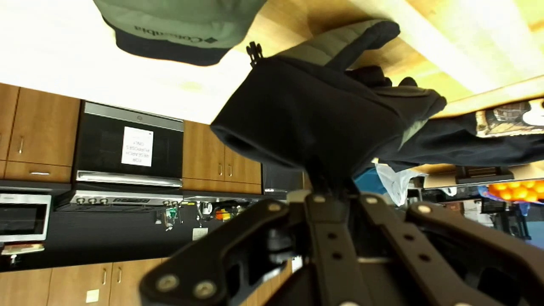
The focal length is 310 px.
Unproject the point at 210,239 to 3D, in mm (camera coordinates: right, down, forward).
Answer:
(-20, 27, 99)

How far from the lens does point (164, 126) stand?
8.705 feet

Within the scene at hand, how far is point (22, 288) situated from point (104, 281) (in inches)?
20.09

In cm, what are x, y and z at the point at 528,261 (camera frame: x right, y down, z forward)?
(7.7, 3.2, 9.3)

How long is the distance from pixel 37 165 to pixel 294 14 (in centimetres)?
237.9

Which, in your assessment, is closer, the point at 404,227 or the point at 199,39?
the point at 404,227

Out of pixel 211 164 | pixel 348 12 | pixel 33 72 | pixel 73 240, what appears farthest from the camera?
pixel 211 164

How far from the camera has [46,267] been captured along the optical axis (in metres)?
2.324

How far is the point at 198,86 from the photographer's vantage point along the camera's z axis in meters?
0.358

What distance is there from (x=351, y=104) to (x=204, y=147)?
286.2 cm

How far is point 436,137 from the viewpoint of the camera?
51.9cm

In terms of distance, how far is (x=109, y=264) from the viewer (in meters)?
2.475

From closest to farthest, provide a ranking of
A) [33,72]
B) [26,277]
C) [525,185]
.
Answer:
[33,72]
[525,185]
[26,277]

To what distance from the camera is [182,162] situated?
2.689 metres

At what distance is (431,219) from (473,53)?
0.878ft

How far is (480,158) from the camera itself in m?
0.560

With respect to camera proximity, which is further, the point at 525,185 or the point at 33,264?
the point at 33,264

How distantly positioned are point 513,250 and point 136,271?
2964 millimetres

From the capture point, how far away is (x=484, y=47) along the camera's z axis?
0.300 metres

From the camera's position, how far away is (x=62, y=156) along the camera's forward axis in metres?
2.145

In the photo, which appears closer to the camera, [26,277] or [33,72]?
[33,72]

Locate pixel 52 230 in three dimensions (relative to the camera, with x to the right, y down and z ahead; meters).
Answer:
(-1.688, 0.601, 2.401)

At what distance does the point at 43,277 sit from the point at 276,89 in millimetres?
2715
